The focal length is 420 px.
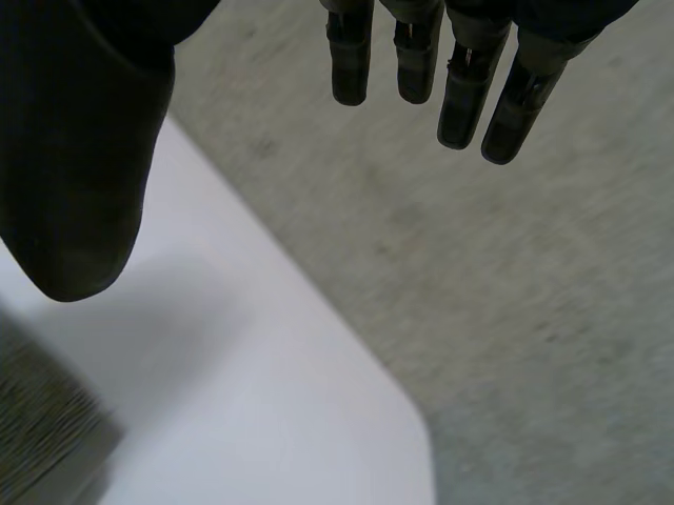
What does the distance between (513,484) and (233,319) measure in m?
0.502

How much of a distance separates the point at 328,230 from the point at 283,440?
0.877 ft

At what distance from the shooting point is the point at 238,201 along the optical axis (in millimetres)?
548

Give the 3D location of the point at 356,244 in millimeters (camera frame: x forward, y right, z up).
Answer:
(552, 31, 6)

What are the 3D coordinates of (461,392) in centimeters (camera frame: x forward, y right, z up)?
(58.6, 18.2, -20.4)

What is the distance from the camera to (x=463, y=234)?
0.526 meters

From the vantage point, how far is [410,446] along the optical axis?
1.669 ft

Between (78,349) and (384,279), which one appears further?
(384,279)

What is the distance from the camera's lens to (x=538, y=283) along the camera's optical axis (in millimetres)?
525

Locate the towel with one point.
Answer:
[42,422]

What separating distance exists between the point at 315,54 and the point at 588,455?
65.5 cm

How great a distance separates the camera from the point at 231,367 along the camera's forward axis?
38.8 centimetres

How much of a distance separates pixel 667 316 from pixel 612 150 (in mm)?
218

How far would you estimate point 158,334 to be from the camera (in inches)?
14.10

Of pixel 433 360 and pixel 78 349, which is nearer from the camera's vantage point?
pixel 78 349

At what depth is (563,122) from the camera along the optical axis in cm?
47.2

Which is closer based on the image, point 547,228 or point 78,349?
point 78,349

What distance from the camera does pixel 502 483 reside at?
61.7 cm
